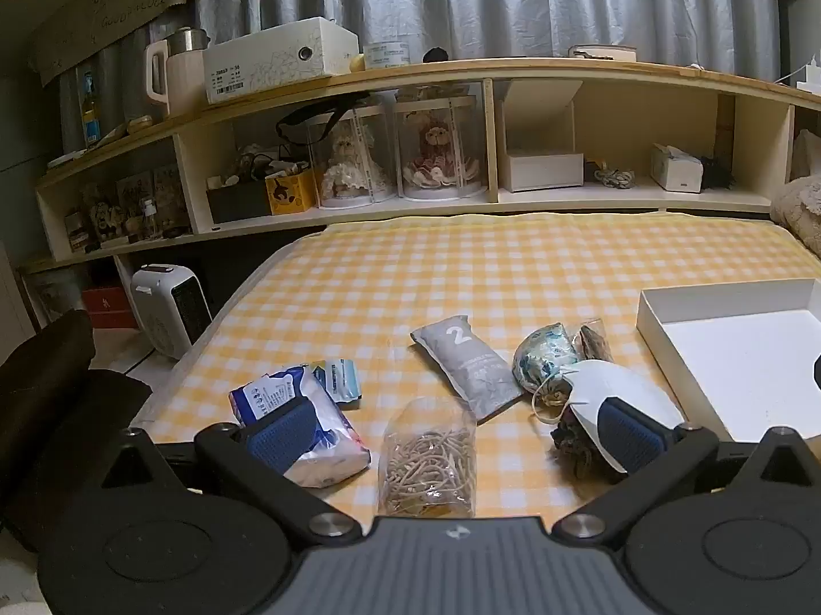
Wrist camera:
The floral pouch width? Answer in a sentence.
Side to side, the width of the floral pouch is about 6.8 centimetres.

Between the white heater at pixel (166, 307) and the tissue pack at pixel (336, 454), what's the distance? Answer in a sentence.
The direct distance between the white heater and the tissue pack works out to 69.9 centimetres.

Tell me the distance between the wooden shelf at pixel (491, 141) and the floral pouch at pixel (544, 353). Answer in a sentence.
The floral pouch lies at a distance from the wooden shelf of about 51.6 centimetres.

